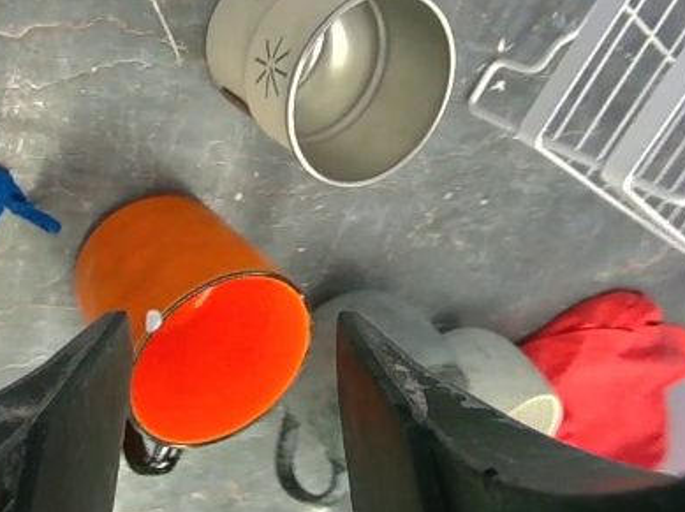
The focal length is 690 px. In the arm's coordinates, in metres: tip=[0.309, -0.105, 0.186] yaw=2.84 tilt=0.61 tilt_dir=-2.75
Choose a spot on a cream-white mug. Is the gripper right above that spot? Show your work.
Cream-white mug: pixel (338, 62)
Going straight down, the gripper lands at: (35, 104)
Gap right in the image ≈ 0.134 m
Gap up in the image ≈ 0.006 m
Image right, in the arm's axes = (cos(yaw), sin(yaw)) = (cos(2.84), sin(2.84)) = (-0.955, 0.297)
Image up, in the arm's axes = (-sin(yaw), cos(yaw)) = (-0.297, -0.955)
Move = gap right × image right + gap up × image up = 0.134 × (-0.955, 0.297) + 0.006 × (-0.297, -0.955) = (-0.130, 0.034) m
Goal = tip + move = (0.309, -0.105) + (-0.130, 0.034) = (0.179, -0.071) m
Distance to move = √((-0.130)² + 0.034²) = 0.134 m
Lined up (within 0.02 m)? 0.134 ≥ 0.02, so no
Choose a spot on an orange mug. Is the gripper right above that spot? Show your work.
Orange mug: pixel (217, 317)
Going straight down, the gripper lands at: (35, 104)
Gap right in the image ≈ 0.069 m
Gap up in the image ≈ -0.116 m
Image right, in the arm's axes = (cos(yaw), sin(yaw)) = (cos(2.84), sin(2.84)) = (-0.955, 0.297)
Image up, in the arm's axes = (-sin(yaw), cos(yaw)) = (-0.297, -0.955)
Move = gap right × image right + gap up × image up = 0.069 × (-0.955, 0.297) + (-0.116) × (-0.297, -0.955) = (-0.031, 0.131) m
Goal = tip + move = (0.309, -0.105) + (-0.031, 0.131) = (0.278, 0.026) m
Distance to move = √((-0.031)² + 0.131²) = 0.135 m
Lined up (within 0.02 m)? 0.135 ≥ 0.02, so no
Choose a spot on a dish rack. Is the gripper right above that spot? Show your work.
Dish rack: pixel (666, 106)
Going straight down, the gripper lands at: (35, 104)
Gap right in the image ≈ 0.263 m
Gap up in the image ≈ -0.011 m
Image right, in the arm's axes = (cos(yaw), sin(yaw)) = (cos(2.84), sin(2.84)) = (-0.955, 0.297)
Image up, in the arm's axes = (-sin(yaw), cos(yaw)) = (-0.297, -0.955)
Move = gap right × image right + gap up × image up = 0.263 × (-0.955, 0.297) + (-0.011) × (-0.297, -0.955) = (-0.248, 0.089) m
Goal = tip + move = (0.309, -0.105) + (-0.248, 0.089) = (0.061, -0.016) m
Distance to move = √((-0.248)² + 0.089²) = 0.263 m
Lined up (within 0.02 m)? 0.263 ≥ 0.02, so no
